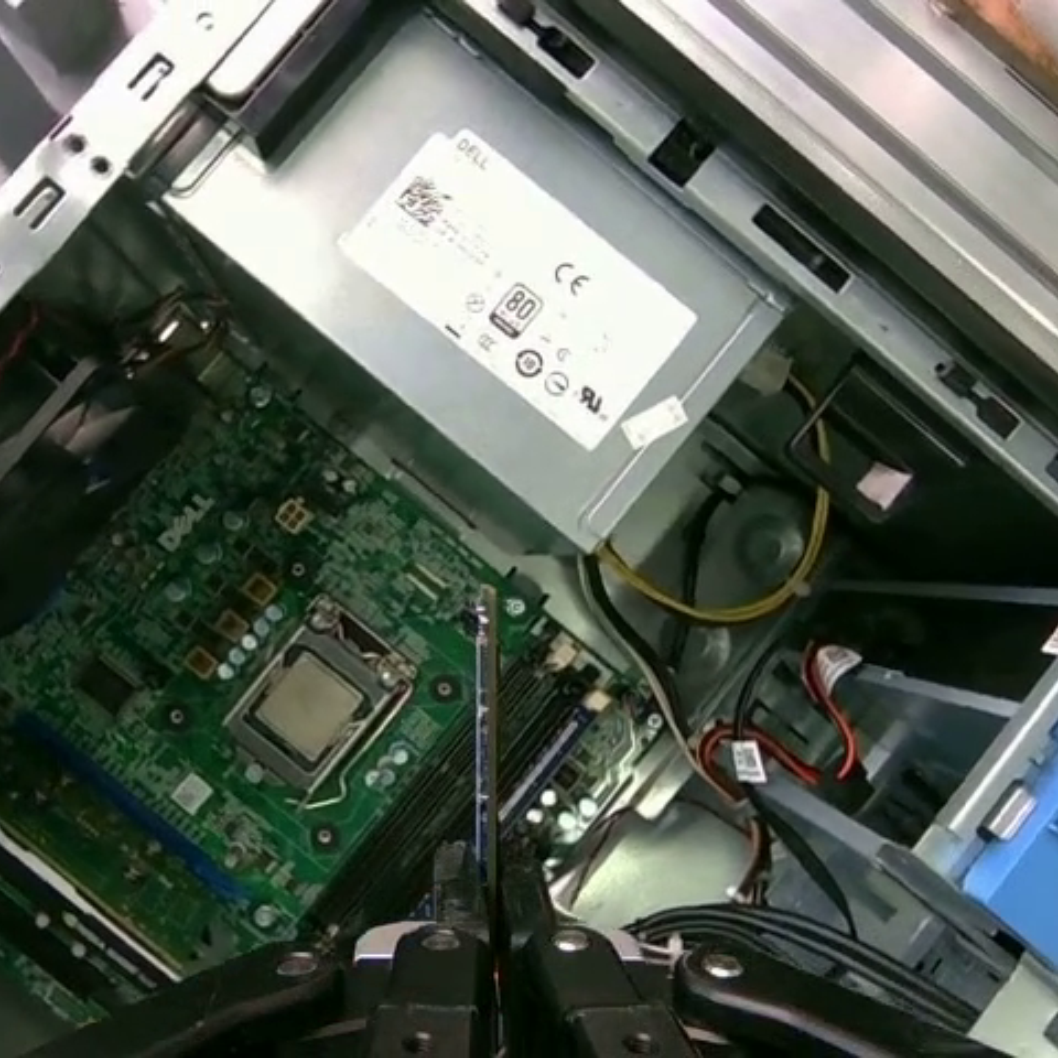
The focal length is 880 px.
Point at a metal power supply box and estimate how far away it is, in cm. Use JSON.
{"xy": [552, 320], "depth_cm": 21.0}
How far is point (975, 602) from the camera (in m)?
0.269
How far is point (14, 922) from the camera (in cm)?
33.4
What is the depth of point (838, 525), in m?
0.357
